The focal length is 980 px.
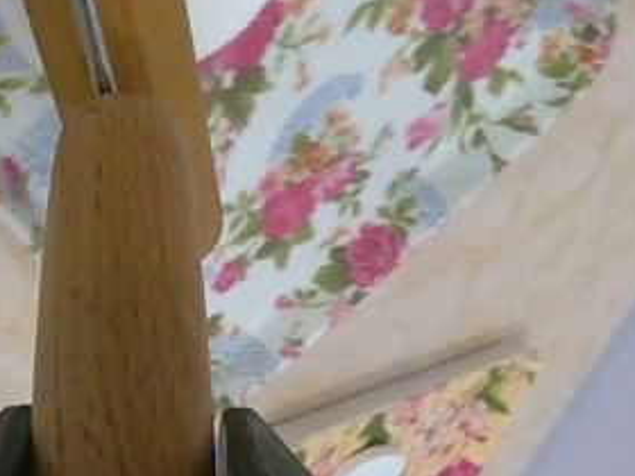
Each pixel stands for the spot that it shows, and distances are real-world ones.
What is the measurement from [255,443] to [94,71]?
80 millimetres

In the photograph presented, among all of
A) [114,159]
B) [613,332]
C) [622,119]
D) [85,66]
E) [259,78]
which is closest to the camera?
[114,159]

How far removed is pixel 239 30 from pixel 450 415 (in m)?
0.329

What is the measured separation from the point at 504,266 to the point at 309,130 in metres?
0.197

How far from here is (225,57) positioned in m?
0.279

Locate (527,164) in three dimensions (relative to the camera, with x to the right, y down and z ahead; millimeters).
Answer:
(87, -31, 443)

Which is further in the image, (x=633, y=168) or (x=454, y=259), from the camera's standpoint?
(x=633, y=168)

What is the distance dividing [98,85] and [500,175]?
0.926 feet

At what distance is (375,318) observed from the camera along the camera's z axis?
0.432 meters

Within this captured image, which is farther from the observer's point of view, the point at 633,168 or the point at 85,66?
the point at 633,168

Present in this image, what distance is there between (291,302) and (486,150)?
0.096 meters

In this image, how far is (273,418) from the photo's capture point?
1.389 ft

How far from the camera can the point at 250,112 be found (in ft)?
0.982

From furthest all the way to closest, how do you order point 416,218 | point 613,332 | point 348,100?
1. point 613,332
2. point 416,218
3. point 348,100

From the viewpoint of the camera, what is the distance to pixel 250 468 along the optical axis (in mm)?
112

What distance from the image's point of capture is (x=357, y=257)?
37.7 cm

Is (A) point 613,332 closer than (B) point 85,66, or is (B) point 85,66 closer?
(B) point 85,66

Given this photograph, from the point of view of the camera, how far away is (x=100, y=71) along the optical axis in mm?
171

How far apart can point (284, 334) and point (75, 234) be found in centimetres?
23.6

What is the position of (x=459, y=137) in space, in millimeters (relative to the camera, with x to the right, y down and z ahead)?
(52, -38, 388)

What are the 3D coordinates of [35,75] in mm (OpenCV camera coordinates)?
(-70, -40, 236)

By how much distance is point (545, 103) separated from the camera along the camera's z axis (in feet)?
1.309

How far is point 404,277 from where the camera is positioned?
1.412 feet
